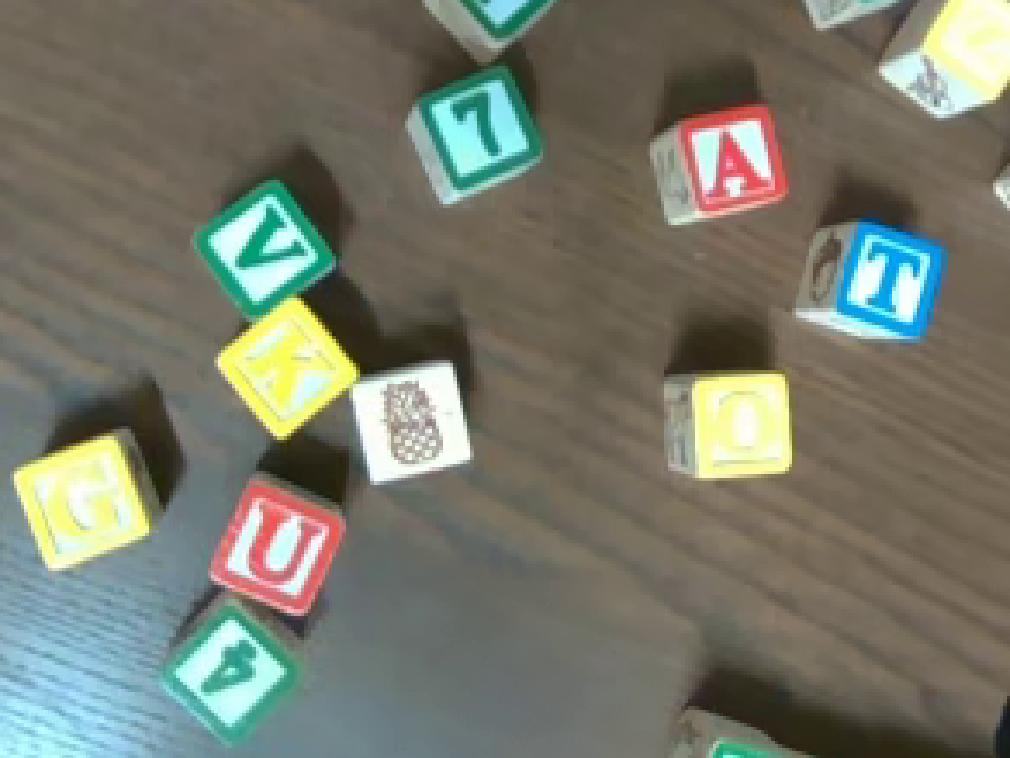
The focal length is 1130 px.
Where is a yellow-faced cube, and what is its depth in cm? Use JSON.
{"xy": [724, 406], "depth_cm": 33.7}
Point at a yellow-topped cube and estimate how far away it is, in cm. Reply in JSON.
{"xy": [970, 32], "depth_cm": 35.0}
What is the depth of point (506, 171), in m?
0.33
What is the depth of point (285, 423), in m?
0.32
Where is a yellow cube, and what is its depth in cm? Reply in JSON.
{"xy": [285, 368], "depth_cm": 32.0}
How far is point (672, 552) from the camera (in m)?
0.36
